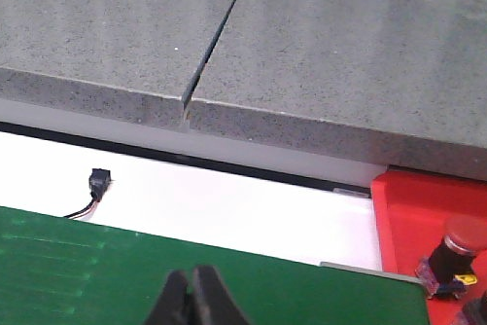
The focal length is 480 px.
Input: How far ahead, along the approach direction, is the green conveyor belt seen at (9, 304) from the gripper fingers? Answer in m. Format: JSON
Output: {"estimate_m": 0.179}
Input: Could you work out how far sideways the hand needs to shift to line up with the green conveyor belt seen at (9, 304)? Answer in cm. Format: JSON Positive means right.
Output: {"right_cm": -12.6}
